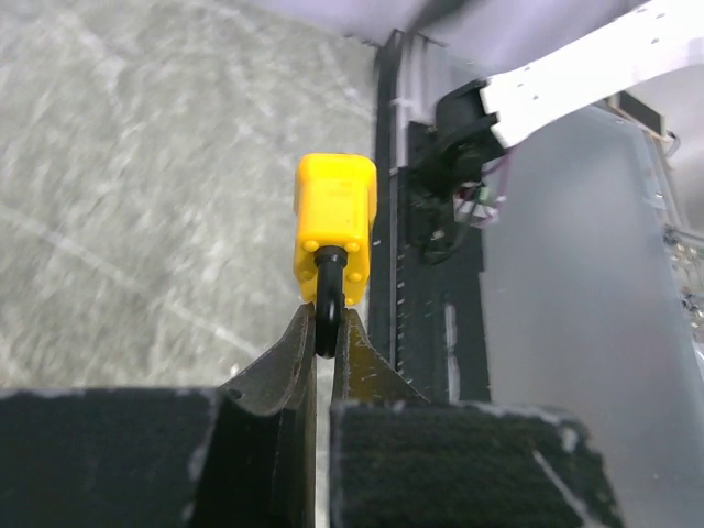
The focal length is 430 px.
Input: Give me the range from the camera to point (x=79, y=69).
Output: 47.9 cm
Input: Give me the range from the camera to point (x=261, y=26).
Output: 59.9 cm
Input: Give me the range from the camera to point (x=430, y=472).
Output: 3.1 cm
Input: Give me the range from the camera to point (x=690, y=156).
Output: 91.8 cm
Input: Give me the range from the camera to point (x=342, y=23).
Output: 67.3 cm
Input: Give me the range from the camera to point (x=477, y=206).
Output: 58.5 cm
